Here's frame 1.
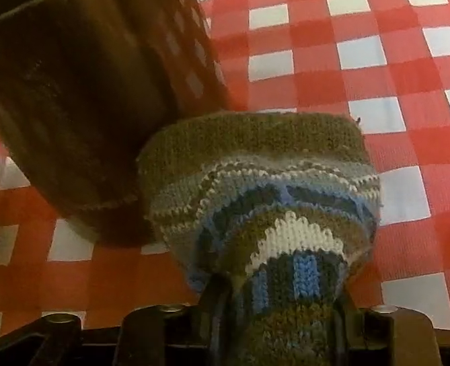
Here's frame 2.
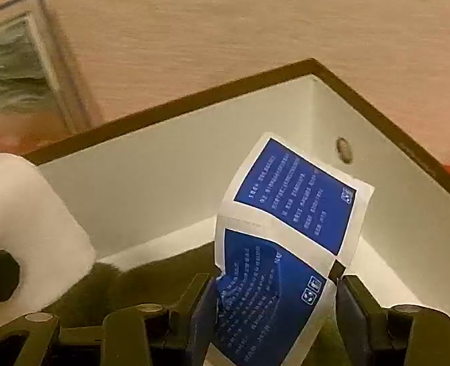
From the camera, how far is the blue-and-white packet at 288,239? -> Approx. 148 mm
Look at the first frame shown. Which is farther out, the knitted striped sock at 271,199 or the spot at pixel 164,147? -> The spot at pixel 164,147
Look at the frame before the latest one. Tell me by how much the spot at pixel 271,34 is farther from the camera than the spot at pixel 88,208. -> Approx. 100 mm
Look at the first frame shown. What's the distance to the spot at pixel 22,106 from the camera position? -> Approx. 175 mm
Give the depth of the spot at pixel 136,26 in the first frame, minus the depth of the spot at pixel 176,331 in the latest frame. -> 71 mm
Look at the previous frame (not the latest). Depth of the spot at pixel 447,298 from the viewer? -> Approx. 192 mm
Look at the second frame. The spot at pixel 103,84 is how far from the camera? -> Approx. 474 mm
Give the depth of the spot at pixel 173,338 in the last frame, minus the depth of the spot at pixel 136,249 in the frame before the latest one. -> -153 mm
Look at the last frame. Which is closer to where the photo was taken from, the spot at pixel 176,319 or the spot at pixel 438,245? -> The spot at pixel 176,319
